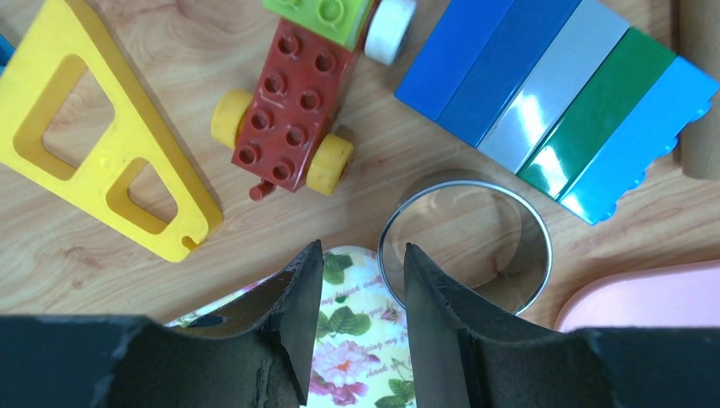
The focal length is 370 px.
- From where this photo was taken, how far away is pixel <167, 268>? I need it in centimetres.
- around 21.5 cm
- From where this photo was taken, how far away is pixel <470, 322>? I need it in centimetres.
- around 7.4 cm
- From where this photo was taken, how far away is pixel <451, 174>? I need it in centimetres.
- around 16.9 cm
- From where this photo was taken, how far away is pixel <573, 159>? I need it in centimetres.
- around 13.9 cm
